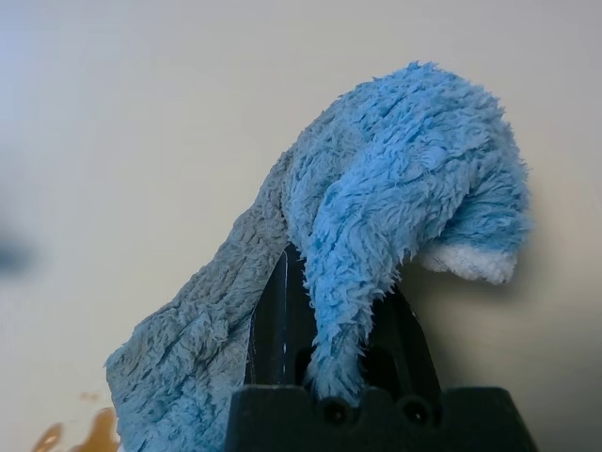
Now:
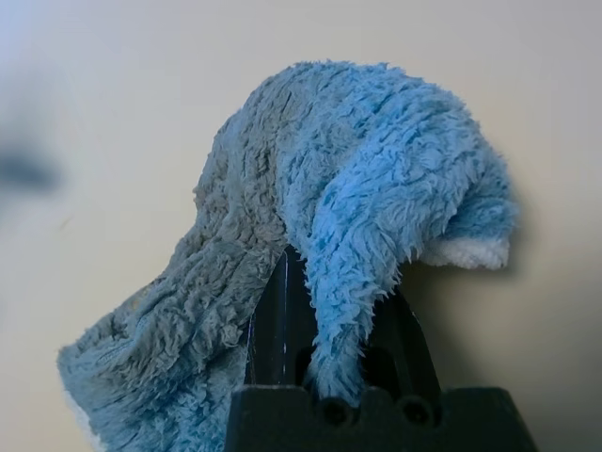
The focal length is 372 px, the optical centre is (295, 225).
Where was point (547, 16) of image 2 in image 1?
[533, 70]
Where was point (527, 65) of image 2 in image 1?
[527, 113]
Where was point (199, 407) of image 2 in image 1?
moved
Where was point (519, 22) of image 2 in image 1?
[508, 76]
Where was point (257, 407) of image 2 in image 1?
on the gripper
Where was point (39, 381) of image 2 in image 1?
out of view
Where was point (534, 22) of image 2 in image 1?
[522, 76]
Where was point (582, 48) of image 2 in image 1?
[575, 96]
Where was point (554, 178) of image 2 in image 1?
[589, 216]
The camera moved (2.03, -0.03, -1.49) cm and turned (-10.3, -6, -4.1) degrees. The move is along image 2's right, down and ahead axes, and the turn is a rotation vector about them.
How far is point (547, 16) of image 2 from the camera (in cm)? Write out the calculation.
In image 1: (533, 70)
Lens distortion: small
With the camera's turn undone = (533, 70) rotated by (10.3, 6, 4.1) degrees = (636, -11)
Parallax in x = 636 - 547 = 89 px
Pixels from centre = 636 - 295 = 341 px
Depth = (focal length * move right - pixels from centre * move ahead) / parallax = (372 * 2.03 - 341 * (-1.49)) / 89 = (755.16 - (-508.09)) / 89 = 1263.25 / 89 = 14.2 cm
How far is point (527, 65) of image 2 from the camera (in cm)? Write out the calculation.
In image 1: (527, 113)
Lens distortion: small
With the camera's turn undone = (527, 113) rotated by (10.3, 6, 4.1) degrees = (617, 44)
Parallax in x = 617 - 527 = 90 px
Pixels from centre = 617 - 295 = 322 px
Depth = (focal length * move right - pixels from centre * move ahead) / parallax = (372 * 2.03 - 322 * (-1.49)) / 90 = (755.16 - (-479.78)) / 90 = 1234.94 / 90 = 13.7 cm
